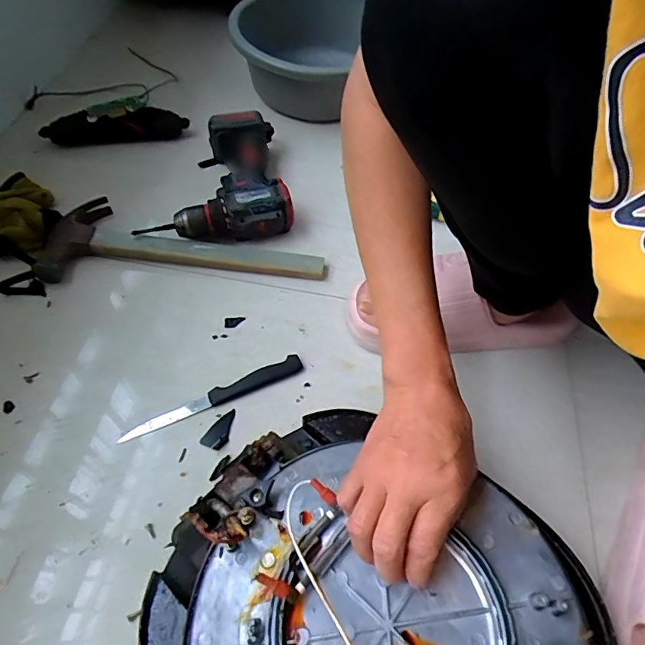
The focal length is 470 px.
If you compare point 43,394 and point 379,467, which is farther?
point 43,394

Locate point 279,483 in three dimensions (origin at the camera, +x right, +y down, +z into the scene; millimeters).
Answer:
(-34, 129, 373)

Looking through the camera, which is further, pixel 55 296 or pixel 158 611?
pixel 55 296

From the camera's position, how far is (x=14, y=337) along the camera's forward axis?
20.05 inches

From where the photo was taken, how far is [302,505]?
1.186 ft

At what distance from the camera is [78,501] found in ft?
1.368

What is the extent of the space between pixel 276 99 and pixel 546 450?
2.320 feet

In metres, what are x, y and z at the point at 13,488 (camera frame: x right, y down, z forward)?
(-0.278, 0.149, 0.421)

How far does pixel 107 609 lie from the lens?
14.82 inches

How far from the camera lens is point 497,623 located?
0.307 metres

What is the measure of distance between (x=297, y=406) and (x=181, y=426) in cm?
11.7

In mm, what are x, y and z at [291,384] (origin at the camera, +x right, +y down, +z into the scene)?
(-33, 65, 497)

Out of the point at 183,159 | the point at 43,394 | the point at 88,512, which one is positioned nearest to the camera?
the point at 88,512

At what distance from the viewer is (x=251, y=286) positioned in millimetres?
566

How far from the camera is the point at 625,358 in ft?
1.766

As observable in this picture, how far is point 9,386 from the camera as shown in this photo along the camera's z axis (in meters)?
0.477

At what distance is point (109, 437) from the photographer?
45.0 centimetres

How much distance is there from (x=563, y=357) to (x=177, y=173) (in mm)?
582

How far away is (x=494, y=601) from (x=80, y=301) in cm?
49.5

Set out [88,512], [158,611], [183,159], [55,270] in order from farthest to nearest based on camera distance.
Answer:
1. [183,159]
2. [55,270]
3. [88,512]
4. [158,611]

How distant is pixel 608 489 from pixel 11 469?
56.7 centimetres

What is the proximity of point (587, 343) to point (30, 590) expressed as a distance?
1.976 ft

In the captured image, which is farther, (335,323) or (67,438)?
(335,323)
